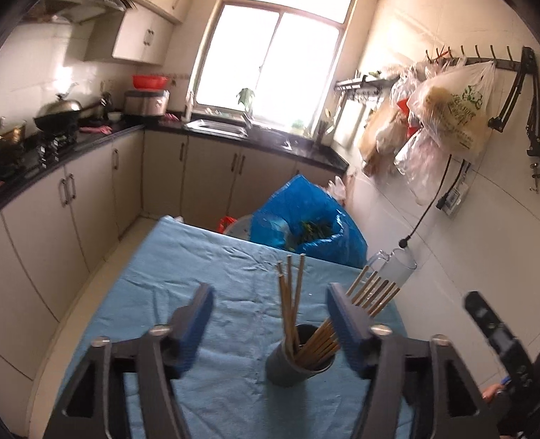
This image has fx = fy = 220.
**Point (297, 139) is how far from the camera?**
181.4 cm

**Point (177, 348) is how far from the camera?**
6.7 cm

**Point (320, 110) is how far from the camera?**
168.7 cm

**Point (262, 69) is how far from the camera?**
160.0 cm

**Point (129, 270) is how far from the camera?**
38.2 cm

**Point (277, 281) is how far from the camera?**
49.8 cm

